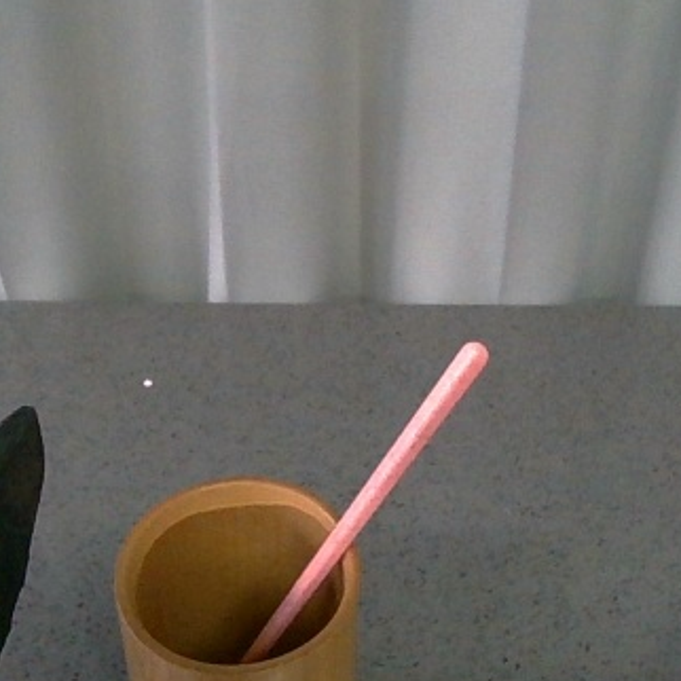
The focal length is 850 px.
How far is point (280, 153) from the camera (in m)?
0.60
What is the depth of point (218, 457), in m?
0.52
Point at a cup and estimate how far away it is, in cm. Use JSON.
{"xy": [214, 555], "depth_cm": 31.6}
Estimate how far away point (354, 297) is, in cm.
69.2
